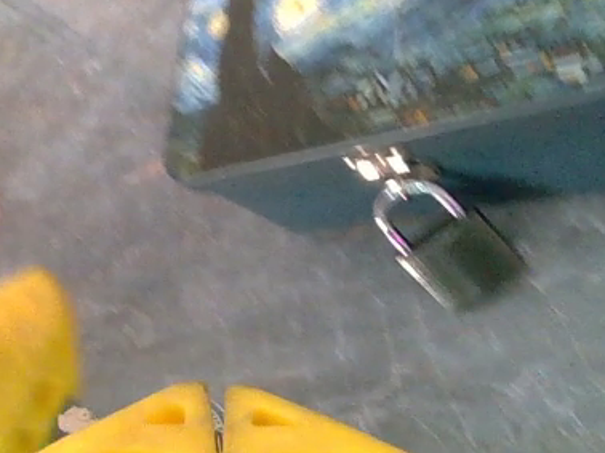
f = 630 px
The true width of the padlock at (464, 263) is 1.2 inches.
